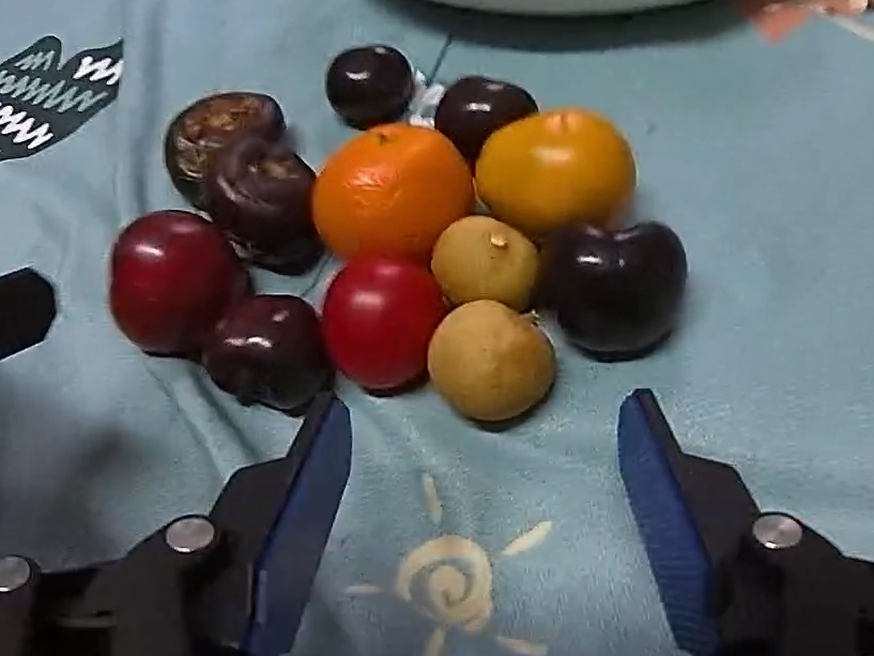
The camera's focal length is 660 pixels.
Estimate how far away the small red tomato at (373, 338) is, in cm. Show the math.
Real size ≈ 3.2 cm
Endpoints: (357, 383), (402, 258)
Size in pixels = √((402 − 357)² + (383 − 258)²) = 133 px
Distance from the camera = focal length × real size / size in pixels = 660 × 3.2 / 133 = 15.9 cm
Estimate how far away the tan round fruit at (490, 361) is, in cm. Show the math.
Real size ≈ 2.8 cm
Endpoints: (446, 316), (534, 405)
Size in pixels = √((534 − 446)² + (405 − 316)²) = 125 px
Distance from the camera = focal length × real size / size in pixels = 660 × 2.8 / 125 = 14.8 cm
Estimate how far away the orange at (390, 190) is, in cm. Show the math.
Real size ≈ 4.4 cm
Endpoints: (314, 188), (474, 194)
Size in pixels = √((474 − 314)² + (194 − 188)²) = 160 px
Distance from the camera = focal length × real size / size in pixels = 660 × 4.4 / 160 = 18.2 cm
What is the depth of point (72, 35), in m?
0.334
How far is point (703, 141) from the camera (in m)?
0.202
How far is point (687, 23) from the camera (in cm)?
24.5
